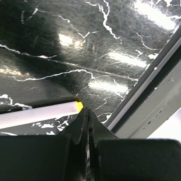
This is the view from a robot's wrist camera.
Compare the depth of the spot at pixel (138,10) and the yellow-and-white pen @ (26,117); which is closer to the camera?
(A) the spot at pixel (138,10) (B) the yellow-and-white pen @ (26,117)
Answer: A
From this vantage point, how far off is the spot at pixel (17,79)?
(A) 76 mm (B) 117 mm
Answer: B
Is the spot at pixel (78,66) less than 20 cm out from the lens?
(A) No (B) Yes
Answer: B
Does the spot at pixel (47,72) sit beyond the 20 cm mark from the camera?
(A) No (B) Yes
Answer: A
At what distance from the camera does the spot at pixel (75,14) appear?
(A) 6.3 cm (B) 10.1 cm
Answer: B
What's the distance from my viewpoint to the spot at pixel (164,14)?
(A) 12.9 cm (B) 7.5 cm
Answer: A
